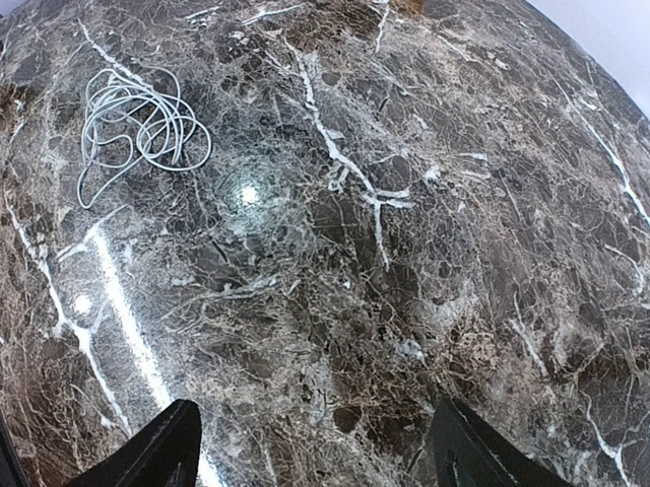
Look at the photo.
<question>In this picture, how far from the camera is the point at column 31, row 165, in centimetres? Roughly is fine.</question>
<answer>about 24 centimetres</answer>
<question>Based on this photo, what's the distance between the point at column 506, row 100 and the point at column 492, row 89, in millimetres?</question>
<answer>about 16 millimetres</answer>
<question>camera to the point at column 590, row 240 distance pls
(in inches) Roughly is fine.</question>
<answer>about 8 inches</answer>
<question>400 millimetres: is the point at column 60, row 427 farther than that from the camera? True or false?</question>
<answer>false</answer>
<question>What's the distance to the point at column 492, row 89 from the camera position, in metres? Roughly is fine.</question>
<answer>about 0.26 metres</answer>
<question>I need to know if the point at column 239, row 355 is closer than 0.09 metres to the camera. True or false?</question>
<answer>false</answer>
